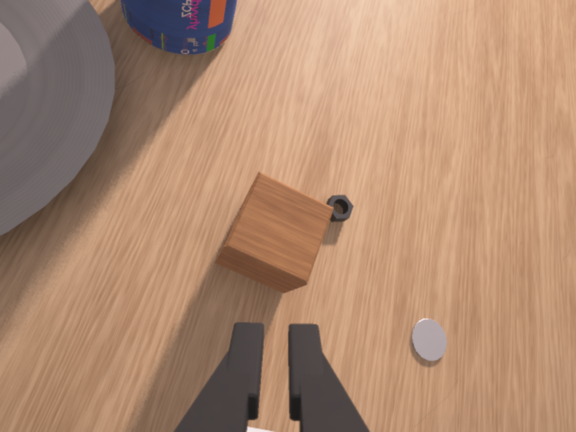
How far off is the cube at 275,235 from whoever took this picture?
about 17.8 cm
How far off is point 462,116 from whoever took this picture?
about 30.5 cm
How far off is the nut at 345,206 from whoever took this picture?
about 24.1 cm
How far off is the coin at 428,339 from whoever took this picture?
about 23.2 cm
